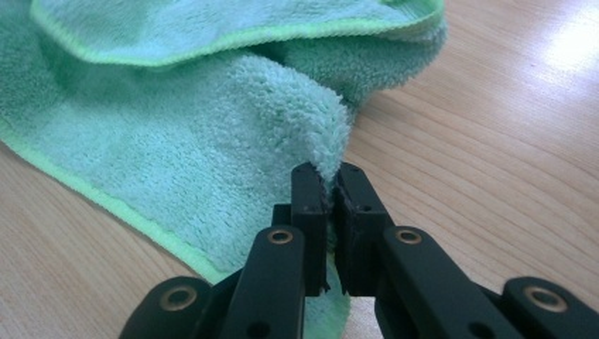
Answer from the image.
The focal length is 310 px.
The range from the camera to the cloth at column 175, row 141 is 0.136 m.
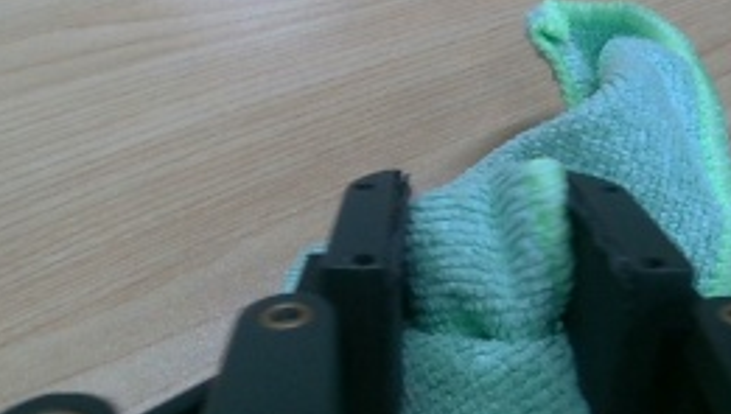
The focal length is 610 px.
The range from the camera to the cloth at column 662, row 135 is 0.111 m.
